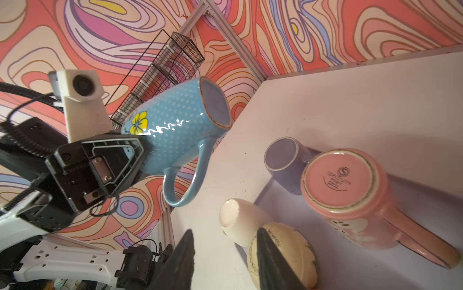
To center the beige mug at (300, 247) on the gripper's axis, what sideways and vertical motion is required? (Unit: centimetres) 11.0 cm to the right, 13.1 cm down
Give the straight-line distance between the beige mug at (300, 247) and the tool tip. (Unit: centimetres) around 18.7 cm
